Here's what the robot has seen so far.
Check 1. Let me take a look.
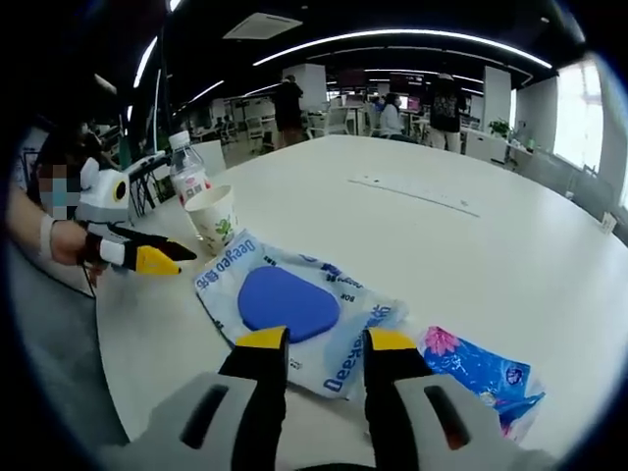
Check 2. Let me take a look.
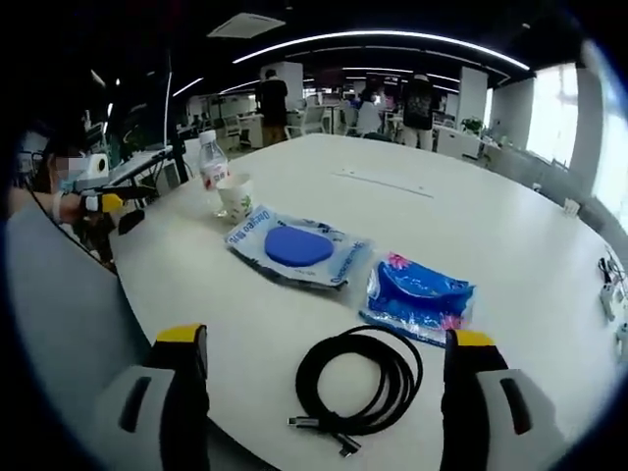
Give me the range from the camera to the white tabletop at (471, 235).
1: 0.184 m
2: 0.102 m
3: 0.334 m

3

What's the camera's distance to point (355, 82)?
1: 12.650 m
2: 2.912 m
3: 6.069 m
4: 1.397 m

2

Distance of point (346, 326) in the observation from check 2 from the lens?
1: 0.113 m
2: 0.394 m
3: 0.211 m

3

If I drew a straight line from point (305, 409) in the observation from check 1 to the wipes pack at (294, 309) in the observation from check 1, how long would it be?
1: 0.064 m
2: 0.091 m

2

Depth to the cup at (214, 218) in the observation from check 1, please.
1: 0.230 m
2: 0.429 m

1

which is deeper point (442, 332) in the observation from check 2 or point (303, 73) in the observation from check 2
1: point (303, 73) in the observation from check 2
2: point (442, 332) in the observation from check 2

1

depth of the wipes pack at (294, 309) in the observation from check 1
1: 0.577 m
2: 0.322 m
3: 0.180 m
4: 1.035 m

3

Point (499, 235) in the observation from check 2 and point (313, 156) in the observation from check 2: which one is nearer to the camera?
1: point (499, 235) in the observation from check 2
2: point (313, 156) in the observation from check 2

1

